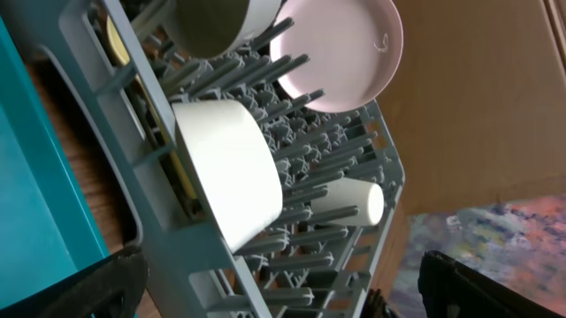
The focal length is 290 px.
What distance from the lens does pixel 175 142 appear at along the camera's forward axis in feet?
0.572

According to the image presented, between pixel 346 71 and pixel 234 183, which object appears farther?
pixel 346 71

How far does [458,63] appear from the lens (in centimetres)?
72.2

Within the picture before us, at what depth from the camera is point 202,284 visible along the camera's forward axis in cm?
20.5

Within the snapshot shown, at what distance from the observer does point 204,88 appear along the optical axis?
1.049 ft

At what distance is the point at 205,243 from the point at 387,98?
0.769 m

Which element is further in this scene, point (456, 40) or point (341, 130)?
point (456, 40)

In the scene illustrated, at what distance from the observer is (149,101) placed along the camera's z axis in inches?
6.58

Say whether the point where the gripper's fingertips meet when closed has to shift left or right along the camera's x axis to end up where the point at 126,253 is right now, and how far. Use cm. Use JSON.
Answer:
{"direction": "left", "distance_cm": 4.6}

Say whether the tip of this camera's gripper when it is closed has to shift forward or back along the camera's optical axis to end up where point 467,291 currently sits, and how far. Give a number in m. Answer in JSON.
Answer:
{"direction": "back", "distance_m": 0.024}

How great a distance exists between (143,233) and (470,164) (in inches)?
32.38

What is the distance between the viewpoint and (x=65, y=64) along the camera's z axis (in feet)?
0.626

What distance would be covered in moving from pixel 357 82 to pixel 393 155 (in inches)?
8.80

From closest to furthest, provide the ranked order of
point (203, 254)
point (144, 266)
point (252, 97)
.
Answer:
point (144, 266) → point (203, 254) → point (252, 97)

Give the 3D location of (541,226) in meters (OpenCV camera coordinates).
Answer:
(0.652, 0.169, 0.719)

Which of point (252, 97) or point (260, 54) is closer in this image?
point (252, 97)

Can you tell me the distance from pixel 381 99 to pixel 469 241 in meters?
0.479

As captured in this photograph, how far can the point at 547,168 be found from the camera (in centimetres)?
68.2

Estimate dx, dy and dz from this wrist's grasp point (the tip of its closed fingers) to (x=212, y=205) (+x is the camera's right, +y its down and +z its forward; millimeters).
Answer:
(-41, -7, 72)

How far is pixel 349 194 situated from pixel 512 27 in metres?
0.623

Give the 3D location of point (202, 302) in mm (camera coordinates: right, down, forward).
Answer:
(-58, 103, 206)

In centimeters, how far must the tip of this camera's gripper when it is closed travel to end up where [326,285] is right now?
25.4

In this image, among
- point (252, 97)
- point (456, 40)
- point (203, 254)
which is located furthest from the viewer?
point (456, 40)

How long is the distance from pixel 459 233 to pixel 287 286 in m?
0.705

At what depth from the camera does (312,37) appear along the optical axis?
420mm

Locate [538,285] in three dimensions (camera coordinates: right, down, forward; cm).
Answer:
(67.4, 33.4, 75.4)

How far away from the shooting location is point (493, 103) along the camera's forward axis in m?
0.705
